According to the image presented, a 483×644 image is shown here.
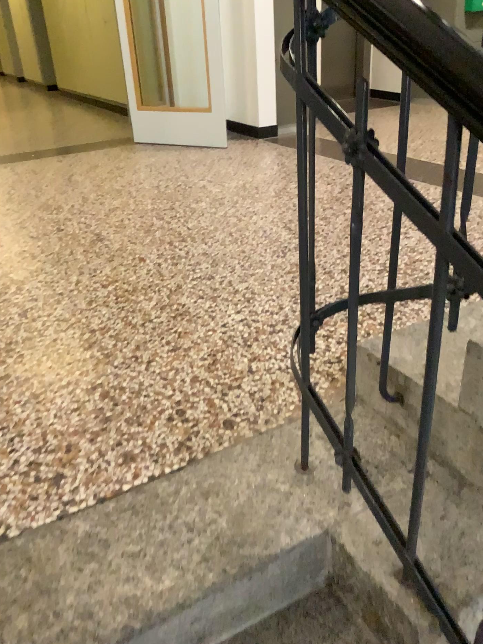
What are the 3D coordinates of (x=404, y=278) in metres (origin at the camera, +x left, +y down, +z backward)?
(-0.46, -0.12, -1.56)

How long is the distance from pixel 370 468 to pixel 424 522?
0.16 metres

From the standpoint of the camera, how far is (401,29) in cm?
61

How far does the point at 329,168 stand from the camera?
3687 millimetres

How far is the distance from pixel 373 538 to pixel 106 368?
2.97ft

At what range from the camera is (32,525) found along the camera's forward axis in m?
1.09

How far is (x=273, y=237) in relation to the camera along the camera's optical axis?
249 cm

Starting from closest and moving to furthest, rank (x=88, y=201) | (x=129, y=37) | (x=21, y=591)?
(x=21, y=591) → (x=88, y=201) → (x=129, y=37)

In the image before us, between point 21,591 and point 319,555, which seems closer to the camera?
point 21,591

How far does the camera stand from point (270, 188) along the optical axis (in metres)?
3.22

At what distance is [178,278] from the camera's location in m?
2.14

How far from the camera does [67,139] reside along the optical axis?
15.9 ft

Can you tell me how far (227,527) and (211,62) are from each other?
3755mm

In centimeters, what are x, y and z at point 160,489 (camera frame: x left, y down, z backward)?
(17, 35, -116)

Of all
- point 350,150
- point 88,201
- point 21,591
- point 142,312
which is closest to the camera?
point 350,150

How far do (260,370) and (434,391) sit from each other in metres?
0.55

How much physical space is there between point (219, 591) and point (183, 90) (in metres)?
4.41

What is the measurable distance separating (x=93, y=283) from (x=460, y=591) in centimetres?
166

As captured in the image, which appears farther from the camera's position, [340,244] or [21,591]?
[340,244]

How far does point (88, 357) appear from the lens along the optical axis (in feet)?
5.43

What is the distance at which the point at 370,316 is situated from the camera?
64.3 inches

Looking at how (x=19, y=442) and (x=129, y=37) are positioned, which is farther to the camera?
(x=129, y=37)

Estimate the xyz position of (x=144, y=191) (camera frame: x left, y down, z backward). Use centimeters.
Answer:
(59, -80, -334)
